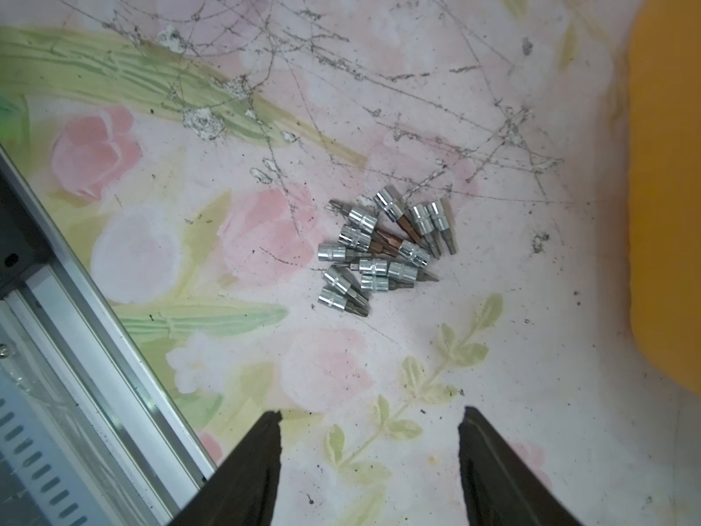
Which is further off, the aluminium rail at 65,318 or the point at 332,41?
aluminium rail at 65,318
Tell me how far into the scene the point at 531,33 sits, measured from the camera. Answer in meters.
0.167
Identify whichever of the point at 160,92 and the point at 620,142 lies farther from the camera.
point at 160,92
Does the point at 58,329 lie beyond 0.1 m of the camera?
Yes
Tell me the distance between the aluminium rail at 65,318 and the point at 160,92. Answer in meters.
0.162
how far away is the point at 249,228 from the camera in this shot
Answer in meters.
0.200
